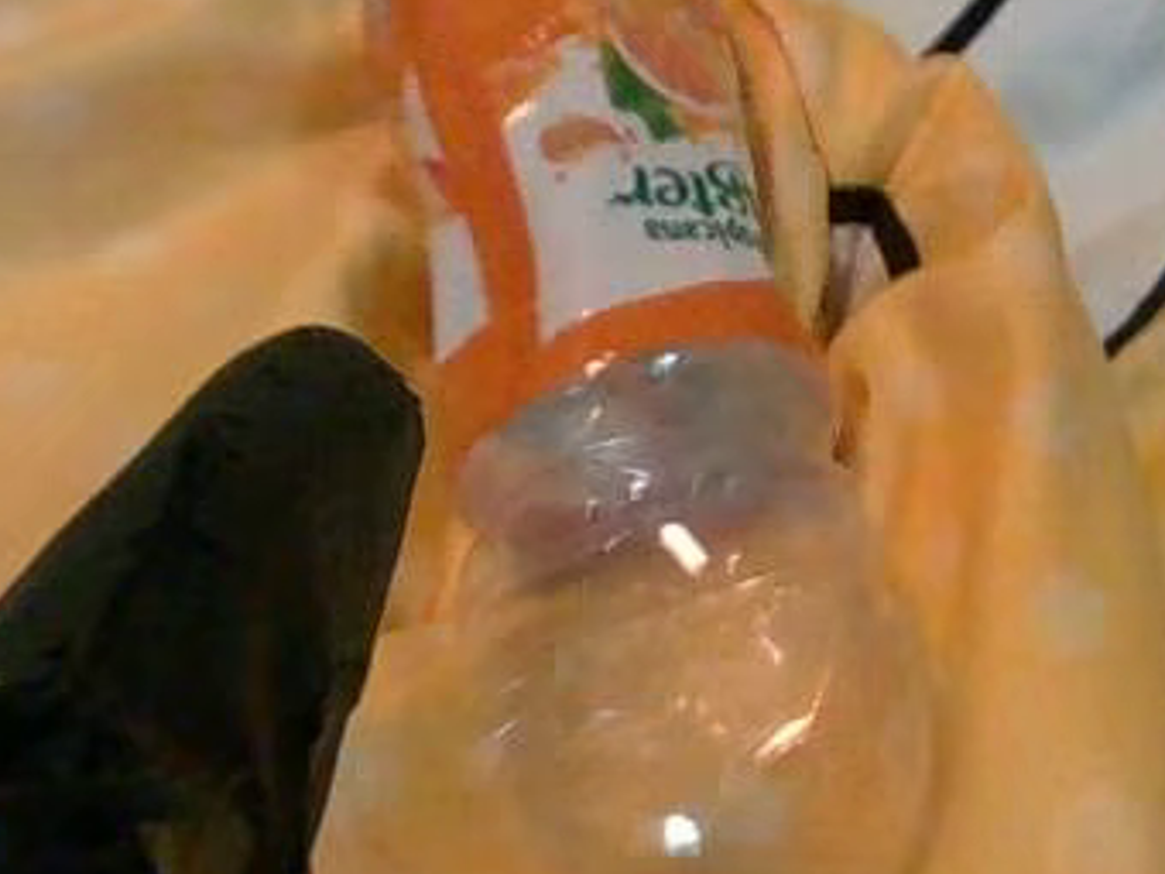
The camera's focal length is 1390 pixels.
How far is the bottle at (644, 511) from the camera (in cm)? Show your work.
Actual size ≈ 4.9 cm
Edges: (463, 567), (830, 454)
Size in pixels = √((830 - 463)² + (567 - 454)²) = 384 px
Depth = focal length × actual size / size in pixels = 1390 × 4.9 / 384 = 17.7 cm
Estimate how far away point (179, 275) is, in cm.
20.0
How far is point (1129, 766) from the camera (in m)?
0.17
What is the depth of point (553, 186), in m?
0.18
